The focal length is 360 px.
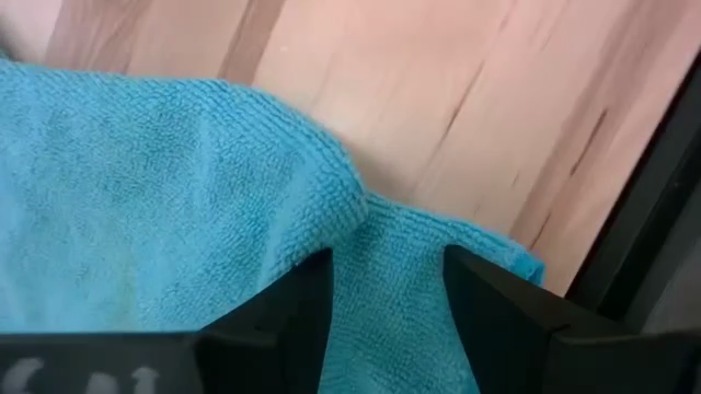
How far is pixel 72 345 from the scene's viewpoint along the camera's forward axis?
0.04 m

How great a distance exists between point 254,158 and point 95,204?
72mm

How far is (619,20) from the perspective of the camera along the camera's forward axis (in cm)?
10.6

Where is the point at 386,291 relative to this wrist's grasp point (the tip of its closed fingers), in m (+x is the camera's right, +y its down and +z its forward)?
(0.000, 0.011, 0.007)

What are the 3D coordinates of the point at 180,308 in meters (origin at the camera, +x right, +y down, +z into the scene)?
(-0.065, 0.040, 0.132)

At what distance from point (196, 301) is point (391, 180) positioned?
8.4 cm

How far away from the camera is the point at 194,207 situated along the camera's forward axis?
0.423 feet

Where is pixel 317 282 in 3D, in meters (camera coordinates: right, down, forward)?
(-0.008, 0.019, 0.081)

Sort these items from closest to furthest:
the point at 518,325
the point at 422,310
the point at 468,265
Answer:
the point at 518,325, the point at 468,265, the point at 422,310

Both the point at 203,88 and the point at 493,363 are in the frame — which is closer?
the point at 493,363

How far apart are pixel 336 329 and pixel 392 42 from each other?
0.10 meters

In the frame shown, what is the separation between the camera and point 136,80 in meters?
0.13

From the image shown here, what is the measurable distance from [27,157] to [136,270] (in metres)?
0.06

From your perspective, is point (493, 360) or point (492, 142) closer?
point (493, 360)

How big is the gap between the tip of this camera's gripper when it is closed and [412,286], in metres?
0.01

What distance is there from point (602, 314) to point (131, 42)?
20.6cm

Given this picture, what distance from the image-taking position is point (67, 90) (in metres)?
0.13

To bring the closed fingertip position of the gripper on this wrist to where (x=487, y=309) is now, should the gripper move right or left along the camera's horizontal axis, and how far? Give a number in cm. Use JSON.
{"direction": "right", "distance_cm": 1.9}

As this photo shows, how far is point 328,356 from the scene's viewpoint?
0.12 meters

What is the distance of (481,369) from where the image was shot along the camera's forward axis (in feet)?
0.27

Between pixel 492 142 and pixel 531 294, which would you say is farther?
pixel 492 142

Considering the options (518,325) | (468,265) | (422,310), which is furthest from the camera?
(422,310)

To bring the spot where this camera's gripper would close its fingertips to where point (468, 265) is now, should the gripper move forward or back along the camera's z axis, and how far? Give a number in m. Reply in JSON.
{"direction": "back", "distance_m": 0.021}

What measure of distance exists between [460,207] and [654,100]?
2.51 inches

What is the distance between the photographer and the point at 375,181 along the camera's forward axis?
0.12 metres

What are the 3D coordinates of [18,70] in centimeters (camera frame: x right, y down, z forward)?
(-12.7, -4.9, 13.3)

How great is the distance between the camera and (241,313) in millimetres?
65
